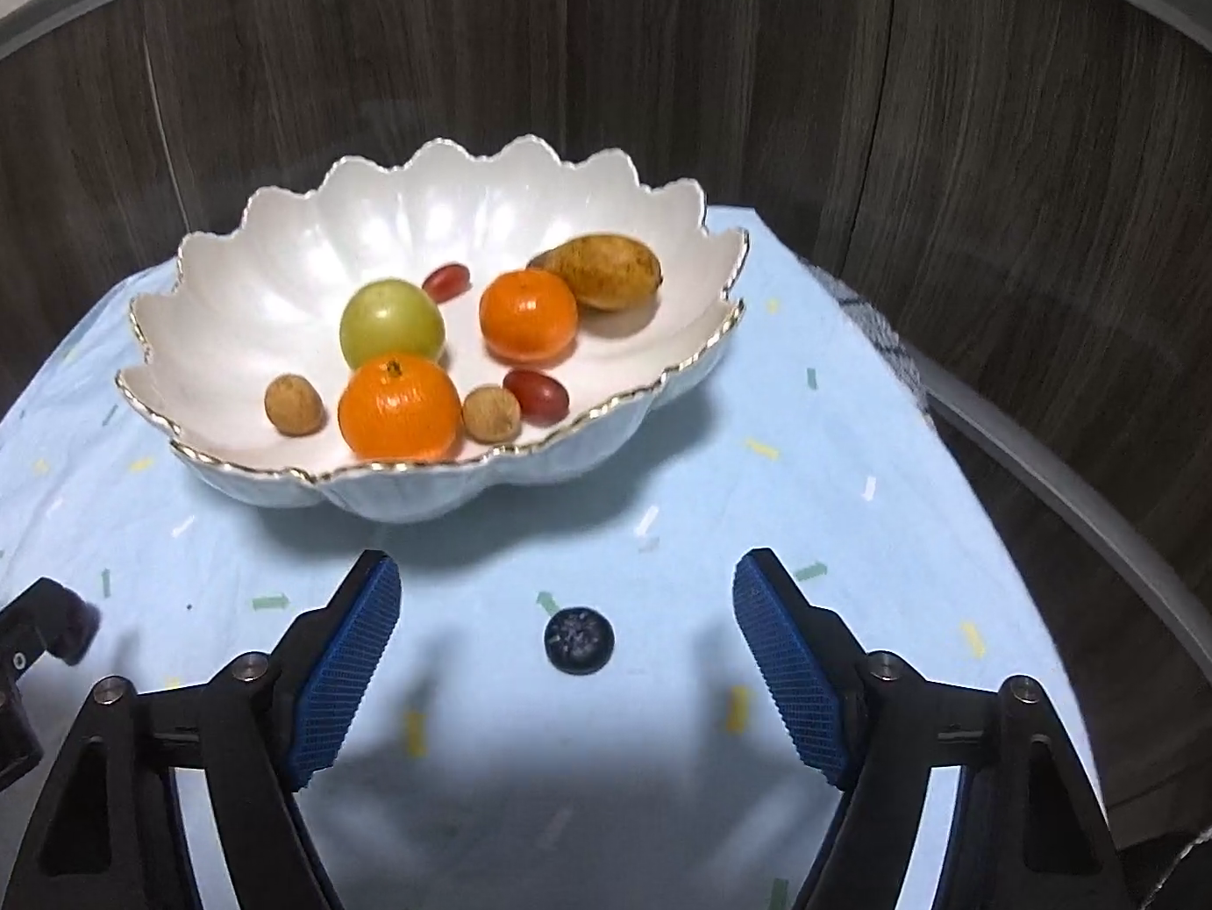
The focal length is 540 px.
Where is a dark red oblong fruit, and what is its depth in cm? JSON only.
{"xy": [540, 397], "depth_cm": 21.4}
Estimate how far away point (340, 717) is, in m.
0.078
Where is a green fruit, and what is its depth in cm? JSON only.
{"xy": [389, 315], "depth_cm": 21.7}
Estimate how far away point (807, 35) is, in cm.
30.5
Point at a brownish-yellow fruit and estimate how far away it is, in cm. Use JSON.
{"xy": [609, 271], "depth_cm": 23.6}
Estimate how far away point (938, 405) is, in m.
0.348
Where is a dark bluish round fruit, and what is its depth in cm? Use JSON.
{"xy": [580, 640], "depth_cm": 15.2}
